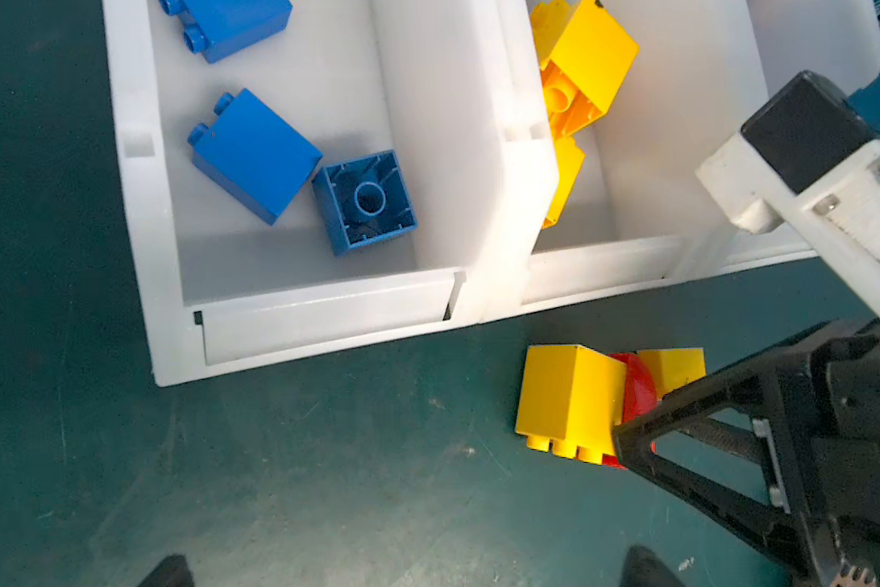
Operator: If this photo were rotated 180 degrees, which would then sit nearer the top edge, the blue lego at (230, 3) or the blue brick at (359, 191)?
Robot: the blue brick
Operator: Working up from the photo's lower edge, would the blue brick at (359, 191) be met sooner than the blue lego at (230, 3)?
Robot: yes
